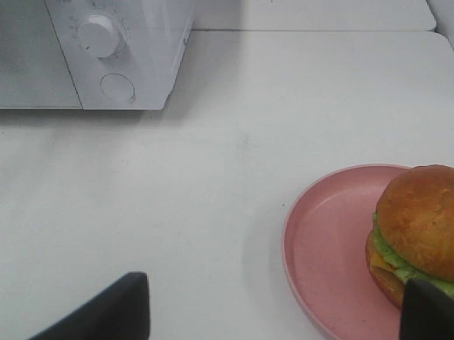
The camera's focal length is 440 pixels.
Q1. Would lining up on the burger near (440, 232) mean heading right? (yes/no)
A1. yes

Q2. Would lining up on the pink plate near (327, 227) mean heading right? (yes/no)
A2. yes

Q3. Would lining up on the microwave near (74, 52) mean heading right? (yes/no)
A3. no

Q4. Would lining up on the round button near (100, 37) mean heading right? (yes/no)
A4. no

Q5. How far does the TCP still need to travel forward to reach the level of the microwave near (74, 52)? Answer in cm.
A5. about 36.3 cm

